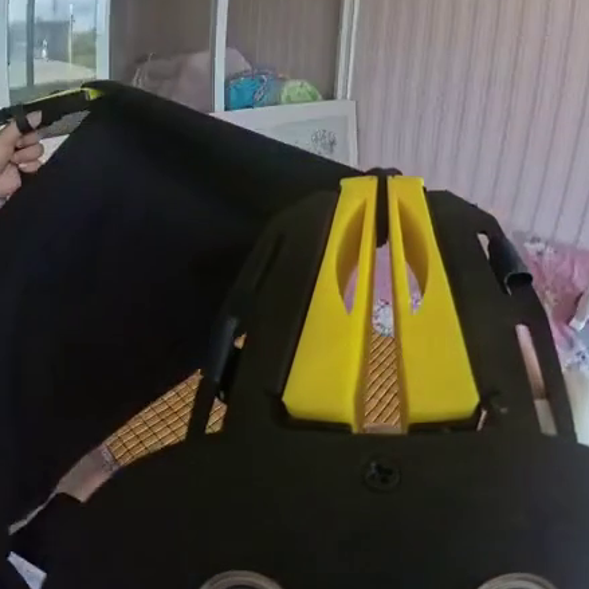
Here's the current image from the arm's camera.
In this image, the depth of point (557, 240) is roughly 180cm.
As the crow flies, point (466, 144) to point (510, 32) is 69cm.
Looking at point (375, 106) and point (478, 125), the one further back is point (375, 106).
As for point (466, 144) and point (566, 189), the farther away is point (466, 144).
